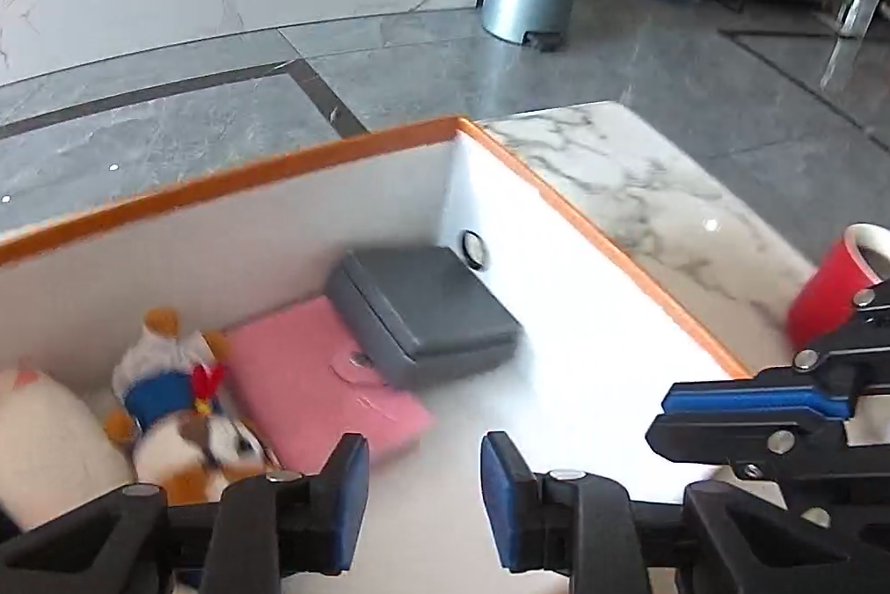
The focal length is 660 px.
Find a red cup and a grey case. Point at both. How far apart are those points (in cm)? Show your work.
Red cup: at (836, 294), depth ≈ 36.3 cm
Grey case: at (427, 311), depth ≈ 32.4 cm
Offset in the image plane ≈ 26.3 cm
Depth offset = 36.3 - 32.4 = 3.9 cm
Total distance = √(offset in the image plane² + depth offset²) = √(26.3² + 3.9²) = 26.6 cm
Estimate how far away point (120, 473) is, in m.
0.227
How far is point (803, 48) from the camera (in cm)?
228.9
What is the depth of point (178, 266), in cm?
28.4
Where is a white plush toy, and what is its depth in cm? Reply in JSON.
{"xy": [32, 452], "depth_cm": 20.4}
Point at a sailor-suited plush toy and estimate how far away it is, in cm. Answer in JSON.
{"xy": [181, 399], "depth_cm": 26.2}
